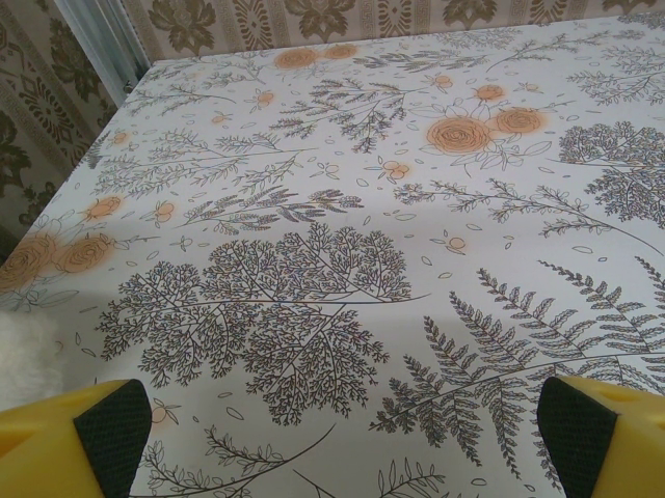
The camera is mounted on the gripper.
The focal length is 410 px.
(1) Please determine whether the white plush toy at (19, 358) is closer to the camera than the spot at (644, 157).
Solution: Yep
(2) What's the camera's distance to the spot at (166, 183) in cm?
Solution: 27.2cm
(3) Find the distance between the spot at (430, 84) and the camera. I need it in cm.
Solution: 30.7cm
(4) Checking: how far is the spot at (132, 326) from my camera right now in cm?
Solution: 20.0cm
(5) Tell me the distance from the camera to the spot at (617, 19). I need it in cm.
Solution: 33.7cm
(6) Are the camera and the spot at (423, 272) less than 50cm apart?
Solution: Yep
